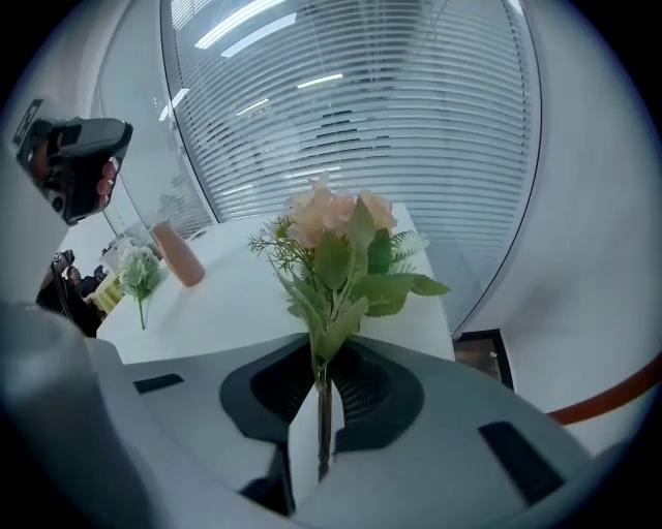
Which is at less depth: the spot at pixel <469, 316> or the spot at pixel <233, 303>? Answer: spot at pixel <233, 303>
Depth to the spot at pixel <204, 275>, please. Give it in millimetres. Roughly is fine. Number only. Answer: 281
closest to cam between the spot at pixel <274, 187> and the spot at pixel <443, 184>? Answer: spot at pixel <443, 184>
